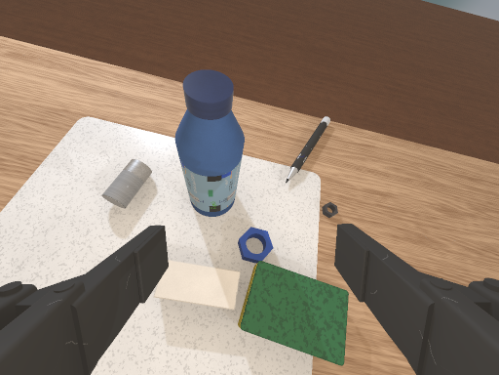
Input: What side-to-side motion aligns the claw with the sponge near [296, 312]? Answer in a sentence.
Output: To be in line with the sponge near [296, 312], the fingertips should slide 4.0 cm to the right.
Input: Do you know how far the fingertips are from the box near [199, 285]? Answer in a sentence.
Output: The box near [199, 285] is located 10.6 cm from the end effector's fingertips.
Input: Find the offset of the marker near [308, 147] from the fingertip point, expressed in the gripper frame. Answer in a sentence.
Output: The fingertips will meet the marker near [308, 147] after a gripper-frame move of 8.1 cm to the right, 4.7 cm up and 20.0 cm forward.
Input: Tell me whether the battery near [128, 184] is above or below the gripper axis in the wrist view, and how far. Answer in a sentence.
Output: In the tool frame, the up-or-down offset from the tool line to the battery near [128, 184] is 1.1 cm up.
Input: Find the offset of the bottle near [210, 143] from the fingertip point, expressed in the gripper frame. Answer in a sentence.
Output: Using the gripper's own axes, the move from the fingertips to the bottle near [210, 143] is 2.8 cm to the left, 5.3 cm up and 4.3 cm forward.
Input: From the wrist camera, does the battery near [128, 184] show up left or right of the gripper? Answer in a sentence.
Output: Compared with the jaws, the battery near [128, 184] is off to the left.
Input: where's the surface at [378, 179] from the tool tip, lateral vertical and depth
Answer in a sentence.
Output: For the tool tip to get to the surface at [378, 179], move it 18.2 cm to the right, 0.3 cm up and 19.8 cm forward.
